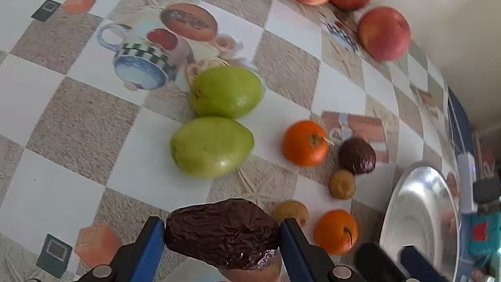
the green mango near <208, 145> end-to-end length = 0.050 metres.
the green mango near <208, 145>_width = 0.035 metres.
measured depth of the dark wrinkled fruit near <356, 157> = 0.190 metres.
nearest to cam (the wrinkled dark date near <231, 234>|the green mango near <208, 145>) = The wrinkled dark date.
